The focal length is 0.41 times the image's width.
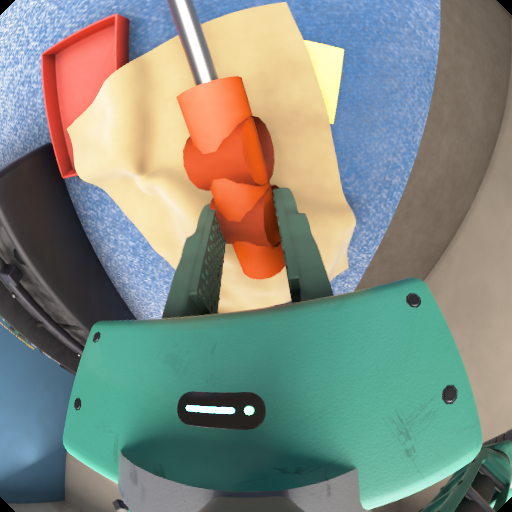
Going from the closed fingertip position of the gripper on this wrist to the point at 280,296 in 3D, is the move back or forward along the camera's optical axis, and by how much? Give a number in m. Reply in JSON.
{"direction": "forward", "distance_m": 0.103}

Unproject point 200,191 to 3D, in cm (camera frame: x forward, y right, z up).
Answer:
(16.8, -4.7, 5.4)

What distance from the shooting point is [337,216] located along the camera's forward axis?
17.6cm

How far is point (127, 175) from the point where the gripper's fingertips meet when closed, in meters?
0.11

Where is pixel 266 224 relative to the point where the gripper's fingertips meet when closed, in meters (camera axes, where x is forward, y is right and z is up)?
(-0.023, 0.011, -0.020)

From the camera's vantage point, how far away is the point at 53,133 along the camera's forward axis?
103 mm

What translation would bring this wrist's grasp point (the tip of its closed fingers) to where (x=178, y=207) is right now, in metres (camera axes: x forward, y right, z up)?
(0.028, -0.062, 0.004)

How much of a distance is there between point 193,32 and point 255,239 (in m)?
0.12

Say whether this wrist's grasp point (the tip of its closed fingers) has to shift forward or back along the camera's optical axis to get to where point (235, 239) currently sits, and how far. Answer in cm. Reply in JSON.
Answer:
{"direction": "back", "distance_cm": 1.8}

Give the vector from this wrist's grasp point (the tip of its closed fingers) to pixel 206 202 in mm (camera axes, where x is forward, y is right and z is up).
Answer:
(28, -36, 7)

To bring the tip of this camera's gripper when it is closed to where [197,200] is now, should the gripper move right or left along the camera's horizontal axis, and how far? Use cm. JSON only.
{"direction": "left", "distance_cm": 4.4}

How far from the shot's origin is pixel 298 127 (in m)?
0.14

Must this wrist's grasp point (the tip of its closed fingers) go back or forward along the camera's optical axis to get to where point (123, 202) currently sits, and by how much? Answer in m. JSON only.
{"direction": "forward", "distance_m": 0.037}

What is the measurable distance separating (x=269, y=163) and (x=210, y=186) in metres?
0.04

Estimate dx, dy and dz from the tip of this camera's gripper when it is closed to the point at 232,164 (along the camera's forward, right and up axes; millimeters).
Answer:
(-52, -6, 3)

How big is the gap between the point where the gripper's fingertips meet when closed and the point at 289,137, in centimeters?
6.4

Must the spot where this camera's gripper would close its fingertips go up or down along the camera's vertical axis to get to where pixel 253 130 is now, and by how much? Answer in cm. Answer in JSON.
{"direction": "up", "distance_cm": 2.3}

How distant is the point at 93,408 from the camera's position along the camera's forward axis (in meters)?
0.04

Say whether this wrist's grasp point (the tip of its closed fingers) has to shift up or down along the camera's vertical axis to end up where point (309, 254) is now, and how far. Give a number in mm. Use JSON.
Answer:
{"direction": "down", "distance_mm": 37}
